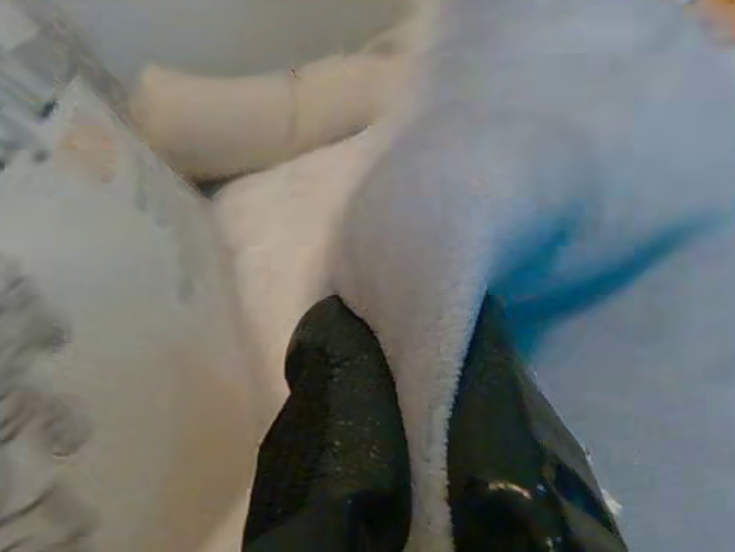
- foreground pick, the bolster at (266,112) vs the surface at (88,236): the surface at (88,236)
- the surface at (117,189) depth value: 47 cm
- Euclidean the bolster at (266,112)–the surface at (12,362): 75 cm
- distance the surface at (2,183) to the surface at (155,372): 13 cm
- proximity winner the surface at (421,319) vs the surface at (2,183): the surface at (421,319)
